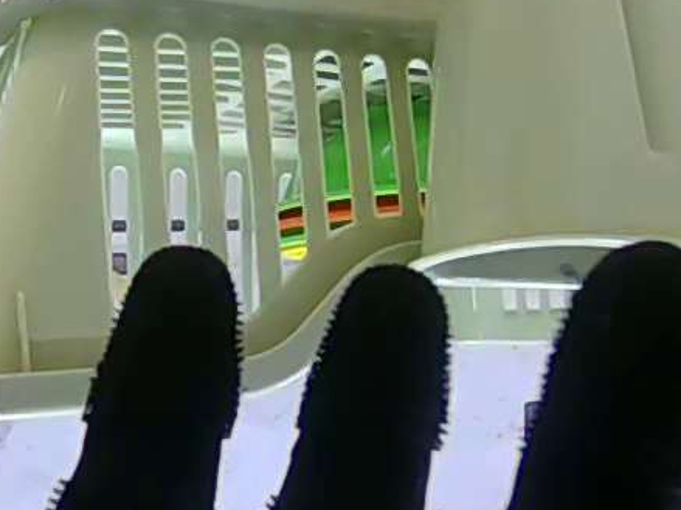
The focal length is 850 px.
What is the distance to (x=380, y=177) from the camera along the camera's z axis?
331mm

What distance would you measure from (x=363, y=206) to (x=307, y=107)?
0.138ft

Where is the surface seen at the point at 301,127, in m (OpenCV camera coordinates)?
(-0.016, -0.046, 0.318)

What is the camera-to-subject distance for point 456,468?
76.1 centimetres

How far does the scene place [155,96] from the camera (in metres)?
0.291

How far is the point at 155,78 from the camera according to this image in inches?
11.48

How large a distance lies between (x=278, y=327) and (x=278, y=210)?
4.5 centimetres

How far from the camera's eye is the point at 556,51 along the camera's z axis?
291 mm

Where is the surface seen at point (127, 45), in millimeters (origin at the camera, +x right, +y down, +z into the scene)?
(-73, -71, 290)

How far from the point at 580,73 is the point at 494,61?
2.8 centimetres

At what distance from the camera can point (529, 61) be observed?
29.0 centimetres

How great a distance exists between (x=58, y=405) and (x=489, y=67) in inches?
6.95

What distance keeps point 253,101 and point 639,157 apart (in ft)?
0.431

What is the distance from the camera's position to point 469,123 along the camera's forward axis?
11.43 inches

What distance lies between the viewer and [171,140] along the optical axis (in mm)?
294

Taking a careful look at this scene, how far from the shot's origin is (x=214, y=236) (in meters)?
0.293

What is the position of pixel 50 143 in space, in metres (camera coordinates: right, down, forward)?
(-0.097, -0.037, 0.279)

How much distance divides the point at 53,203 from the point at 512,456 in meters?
0.615
